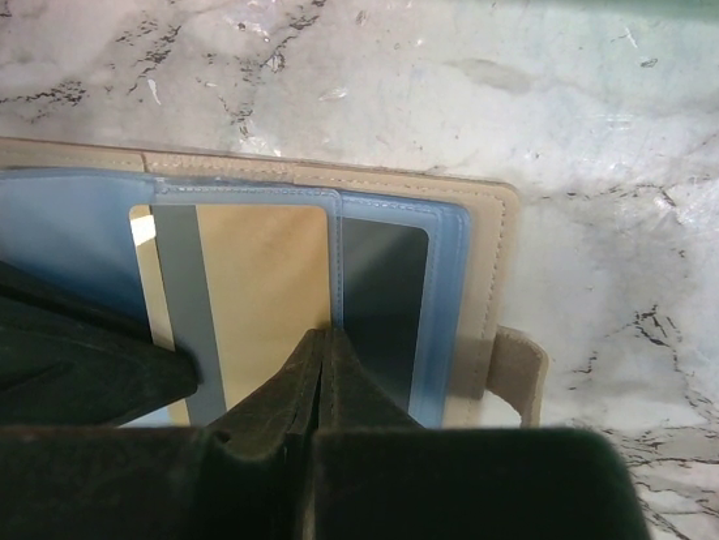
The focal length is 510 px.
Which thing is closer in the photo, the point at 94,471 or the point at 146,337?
the point at 94,471

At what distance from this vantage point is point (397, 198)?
0.434 feet

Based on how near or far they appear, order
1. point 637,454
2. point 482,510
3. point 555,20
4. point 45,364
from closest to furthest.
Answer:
point 482,510, point 555,20, point 45,364, point 637,454

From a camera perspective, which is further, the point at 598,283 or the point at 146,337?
the point at 146,337

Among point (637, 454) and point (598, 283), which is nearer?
point (598, 283)

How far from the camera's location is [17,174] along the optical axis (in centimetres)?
14.1

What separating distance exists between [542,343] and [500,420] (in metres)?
0.029

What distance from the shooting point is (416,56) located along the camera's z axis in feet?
0.394

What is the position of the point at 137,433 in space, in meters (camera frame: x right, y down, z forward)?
(-0.015, 0.011, 0.033)

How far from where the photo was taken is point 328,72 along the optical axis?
126 mm

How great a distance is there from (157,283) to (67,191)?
36mm

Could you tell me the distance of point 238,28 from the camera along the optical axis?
12.6 cm

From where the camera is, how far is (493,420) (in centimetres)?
15.6

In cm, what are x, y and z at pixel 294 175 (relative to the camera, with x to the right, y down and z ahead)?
(-1.8, -2.5, 13.7)

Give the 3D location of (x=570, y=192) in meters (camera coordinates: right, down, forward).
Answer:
(0.052, -0.019, 0.126)

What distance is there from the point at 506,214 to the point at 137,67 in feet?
0.344

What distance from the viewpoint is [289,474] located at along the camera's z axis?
56mm

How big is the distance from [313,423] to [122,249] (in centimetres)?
9.6

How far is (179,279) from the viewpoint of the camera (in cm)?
14.8

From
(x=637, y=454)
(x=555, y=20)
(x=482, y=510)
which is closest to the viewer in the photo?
(x=482, y=510)

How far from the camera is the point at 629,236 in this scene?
0.127 meters

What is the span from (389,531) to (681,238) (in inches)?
4.90
